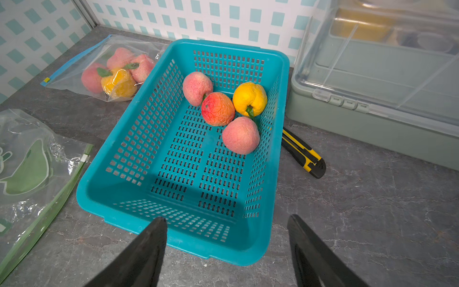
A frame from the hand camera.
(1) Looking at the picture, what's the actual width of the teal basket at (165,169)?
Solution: 265 millimeters
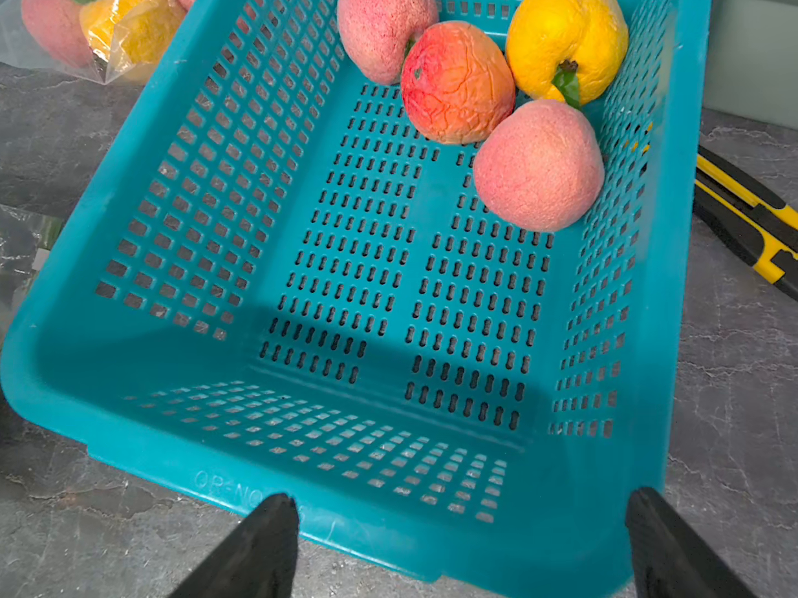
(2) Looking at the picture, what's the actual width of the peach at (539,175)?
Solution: 65 millimeters
